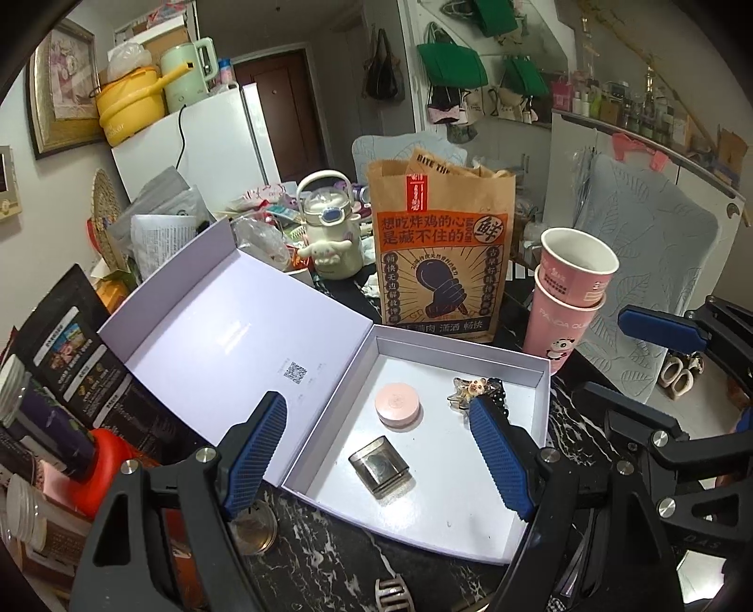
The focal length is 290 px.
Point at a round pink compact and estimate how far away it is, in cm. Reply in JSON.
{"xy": [396, 403], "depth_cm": 31.0}
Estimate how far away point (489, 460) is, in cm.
8.9
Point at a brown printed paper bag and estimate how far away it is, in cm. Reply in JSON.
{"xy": [440, 254], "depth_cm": 29.8}
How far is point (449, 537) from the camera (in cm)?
21.2
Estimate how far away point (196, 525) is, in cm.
4.5
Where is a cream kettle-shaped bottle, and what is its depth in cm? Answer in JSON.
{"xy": [329, 231], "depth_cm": 44.9}
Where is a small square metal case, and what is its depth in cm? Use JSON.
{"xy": [379, 464], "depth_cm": 25.1}
